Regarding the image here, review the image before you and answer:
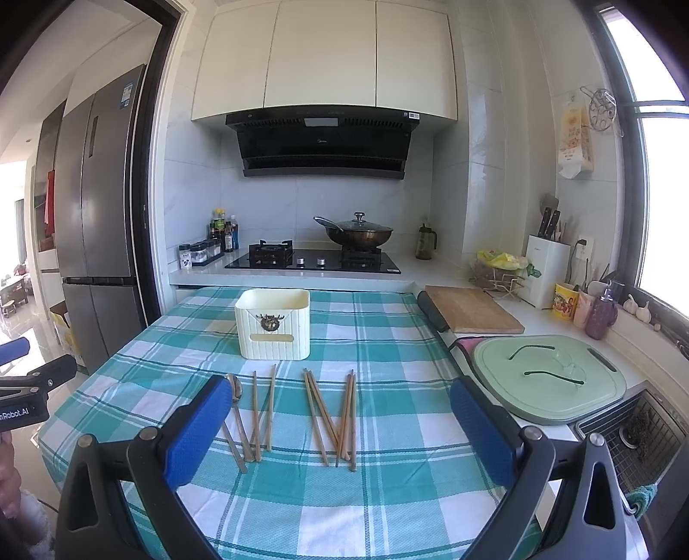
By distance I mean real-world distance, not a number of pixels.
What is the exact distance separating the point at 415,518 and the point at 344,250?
1081 mm

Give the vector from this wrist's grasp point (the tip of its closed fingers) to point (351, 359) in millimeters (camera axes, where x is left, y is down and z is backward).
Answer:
(-24, 103, -456)

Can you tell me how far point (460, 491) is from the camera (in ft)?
0.86

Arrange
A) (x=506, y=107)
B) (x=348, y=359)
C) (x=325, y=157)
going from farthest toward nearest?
(x=325, y=157)
(x=506, y=107)
(x=348, y=359)

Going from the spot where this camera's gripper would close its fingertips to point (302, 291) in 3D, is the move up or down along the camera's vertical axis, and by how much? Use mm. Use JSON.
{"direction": "up", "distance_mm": 51}

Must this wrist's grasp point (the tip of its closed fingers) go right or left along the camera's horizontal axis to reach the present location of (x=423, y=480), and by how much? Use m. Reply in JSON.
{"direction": "right", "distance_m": 0.114}

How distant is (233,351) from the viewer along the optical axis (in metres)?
0.59

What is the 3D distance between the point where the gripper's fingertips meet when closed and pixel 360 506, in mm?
261

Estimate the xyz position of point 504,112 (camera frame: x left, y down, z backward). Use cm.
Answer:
(-72.5, -82.0, -78.5)

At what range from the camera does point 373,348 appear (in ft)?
2.08

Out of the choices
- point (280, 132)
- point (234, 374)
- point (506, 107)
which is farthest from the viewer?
point (280, 132)

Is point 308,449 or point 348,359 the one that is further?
point 348,359

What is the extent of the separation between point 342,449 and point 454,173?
1190mm

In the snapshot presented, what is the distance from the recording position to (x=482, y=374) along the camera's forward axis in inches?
15.96

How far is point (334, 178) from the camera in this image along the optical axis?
1.39 meters

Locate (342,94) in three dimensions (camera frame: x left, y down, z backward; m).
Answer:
(-0.010, -0.878, -0.900)

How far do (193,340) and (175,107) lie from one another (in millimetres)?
1015

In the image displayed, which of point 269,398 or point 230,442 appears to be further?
point 269,398

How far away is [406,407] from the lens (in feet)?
1.45

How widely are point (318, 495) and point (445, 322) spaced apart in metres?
0.51

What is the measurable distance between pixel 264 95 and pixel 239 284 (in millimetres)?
863

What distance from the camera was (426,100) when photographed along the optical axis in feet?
2.94

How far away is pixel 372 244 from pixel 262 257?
1.667 ft

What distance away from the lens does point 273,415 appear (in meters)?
0.41

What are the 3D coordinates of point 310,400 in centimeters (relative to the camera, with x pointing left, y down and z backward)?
(5.4, 18.5, -45.0)

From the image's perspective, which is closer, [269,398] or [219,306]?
[269,398]

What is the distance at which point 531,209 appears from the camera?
0.78 m
